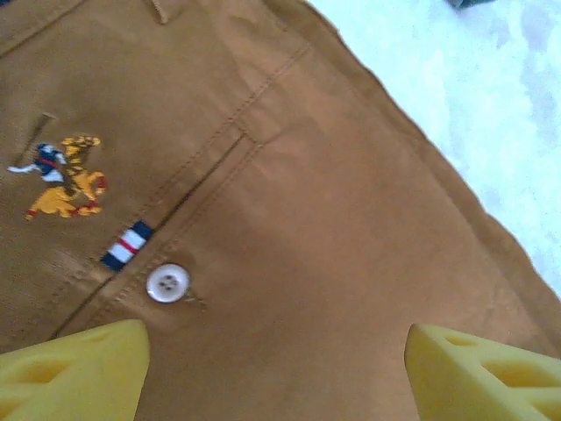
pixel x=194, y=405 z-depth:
164 mm
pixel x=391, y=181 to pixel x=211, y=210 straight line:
110 mm
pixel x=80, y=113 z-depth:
143 mm
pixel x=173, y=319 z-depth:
160 mm
